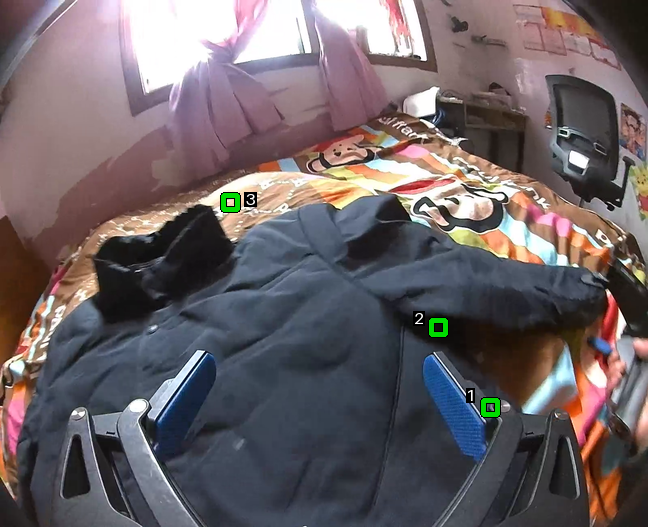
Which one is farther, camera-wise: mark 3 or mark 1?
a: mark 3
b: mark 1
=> a
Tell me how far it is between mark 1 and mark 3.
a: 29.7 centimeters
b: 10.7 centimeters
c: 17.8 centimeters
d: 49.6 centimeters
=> d
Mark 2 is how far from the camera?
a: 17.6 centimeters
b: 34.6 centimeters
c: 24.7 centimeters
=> a
